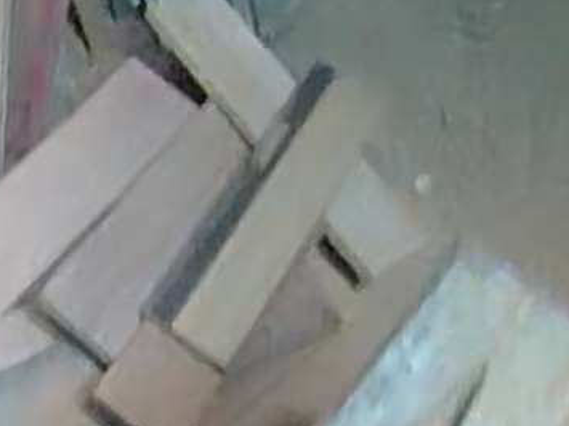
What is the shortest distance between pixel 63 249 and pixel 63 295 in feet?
0.335

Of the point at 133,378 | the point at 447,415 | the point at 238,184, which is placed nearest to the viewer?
the point at 447,415

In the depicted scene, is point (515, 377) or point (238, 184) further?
point (238, 184)

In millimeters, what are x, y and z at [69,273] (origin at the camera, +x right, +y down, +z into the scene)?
(-240, 67, 1333)

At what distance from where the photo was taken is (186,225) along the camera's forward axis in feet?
4.522

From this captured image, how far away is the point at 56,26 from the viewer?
1.667 m

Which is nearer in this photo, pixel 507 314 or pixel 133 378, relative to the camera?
pixel 507 314

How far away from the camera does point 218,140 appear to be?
1457mm

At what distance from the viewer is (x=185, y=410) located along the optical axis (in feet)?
4.149

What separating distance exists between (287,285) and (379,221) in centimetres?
13.4

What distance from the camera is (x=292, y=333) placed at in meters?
1.435

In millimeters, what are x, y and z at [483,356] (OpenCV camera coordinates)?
(122, 89, 772)

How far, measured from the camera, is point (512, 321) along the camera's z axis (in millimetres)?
780

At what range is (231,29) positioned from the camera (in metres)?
1.657

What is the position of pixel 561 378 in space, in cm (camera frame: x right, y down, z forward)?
(17.3, 10.5, 79.0)

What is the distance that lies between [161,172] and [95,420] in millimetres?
323

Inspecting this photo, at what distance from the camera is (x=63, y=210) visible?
1.440m

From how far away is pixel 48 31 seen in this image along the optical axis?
1.668m

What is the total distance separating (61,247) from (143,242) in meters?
0.109

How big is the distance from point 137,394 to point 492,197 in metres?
0.536

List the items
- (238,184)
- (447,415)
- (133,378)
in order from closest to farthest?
(447,415) < (133,378) < (238,184)

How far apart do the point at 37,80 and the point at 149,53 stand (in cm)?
16.6
